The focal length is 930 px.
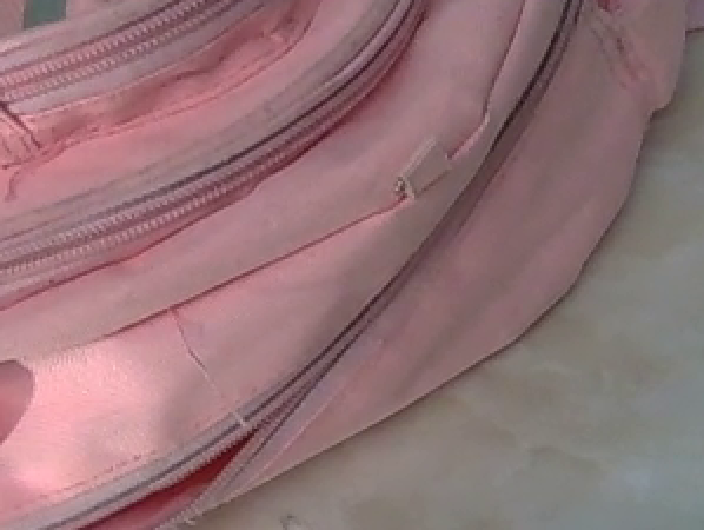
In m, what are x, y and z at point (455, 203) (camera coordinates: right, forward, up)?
(0.024, 0.222, 0.014)

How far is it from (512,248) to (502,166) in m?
0.027

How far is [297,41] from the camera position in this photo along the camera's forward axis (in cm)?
21.2

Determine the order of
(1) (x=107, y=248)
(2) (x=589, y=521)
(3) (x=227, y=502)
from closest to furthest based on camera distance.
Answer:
(1) (x=107, y=248)
(2) (x=589, y=521)
(3) (x=227, y=502)

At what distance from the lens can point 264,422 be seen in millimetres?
225

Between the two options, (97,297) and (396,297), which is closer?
(97,297)

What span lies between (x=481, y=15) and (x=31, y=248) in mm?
116

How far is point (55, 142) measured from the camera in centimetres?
20.9

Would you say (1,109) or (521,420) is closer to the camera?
(1,109)

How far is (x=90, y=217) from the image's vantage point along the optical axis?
0.655ft

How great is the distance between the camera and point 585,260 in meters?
0.269

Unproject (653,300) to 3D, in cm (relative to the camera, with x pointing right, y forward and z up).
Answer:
(8.1, 26.0, -1.0)

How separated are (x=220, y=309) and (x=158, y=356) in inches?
0.70

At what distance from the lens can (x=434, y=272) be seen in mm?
232

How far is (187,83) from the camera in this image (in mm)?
206

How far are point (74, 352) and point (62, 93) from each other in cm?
5.8

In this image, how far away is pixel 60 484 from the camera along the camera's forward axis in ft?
0.735

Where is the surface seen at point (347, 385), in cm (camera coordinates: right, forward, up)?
(-0.2, 23.3, -3.0)

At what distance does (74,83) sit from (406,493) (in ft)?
0.439

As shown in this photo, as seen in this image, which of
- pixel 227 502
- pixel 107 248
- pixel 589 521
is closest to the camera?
pixel 107 248

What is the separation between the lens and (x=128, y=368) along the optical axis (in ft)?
0.685

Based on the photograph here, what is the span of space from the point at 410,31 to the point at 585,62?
56mm

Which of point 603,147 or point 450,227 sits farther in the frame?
point 603,147
